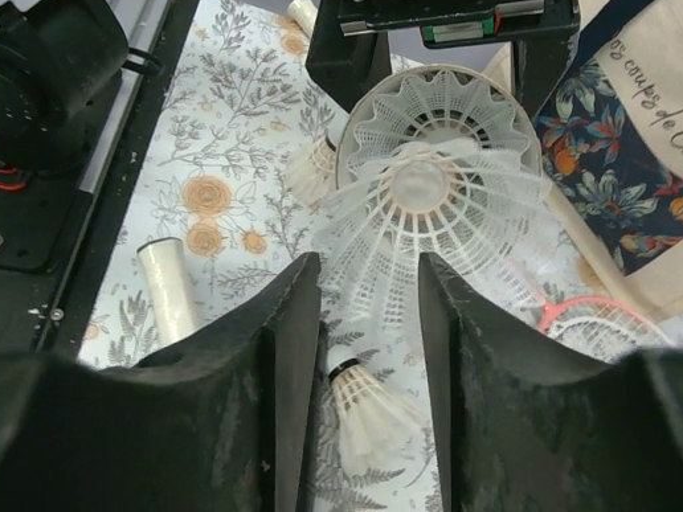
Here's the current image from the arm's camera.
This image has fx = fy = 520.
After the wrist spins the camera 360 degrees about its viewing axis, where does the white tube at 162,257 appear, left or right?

Left.

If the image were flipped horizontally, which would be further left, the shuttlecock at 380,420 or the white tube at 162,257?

The shuttlecock.

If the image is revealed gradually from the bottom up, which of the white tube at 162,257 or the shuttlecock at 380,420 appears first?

The shuttlecock.

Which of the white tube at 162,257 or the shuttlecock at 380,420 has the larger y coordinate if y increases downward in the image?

The shuttlecock.

